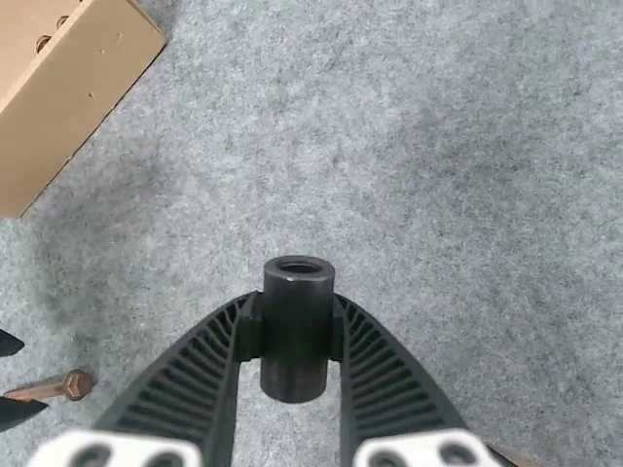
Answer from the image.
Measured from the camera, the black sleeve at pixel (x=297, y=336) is 12.1 cm away.
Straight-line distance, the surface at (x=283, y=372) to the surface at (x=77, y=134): 29.4 cm.
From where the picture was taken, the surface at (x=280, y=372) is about 12.4 cm away.
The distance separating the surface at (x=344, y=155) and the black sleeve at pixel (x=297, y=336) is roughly 18.5 cm.
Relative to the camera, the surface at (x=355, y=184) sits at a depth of 28.2 cm.
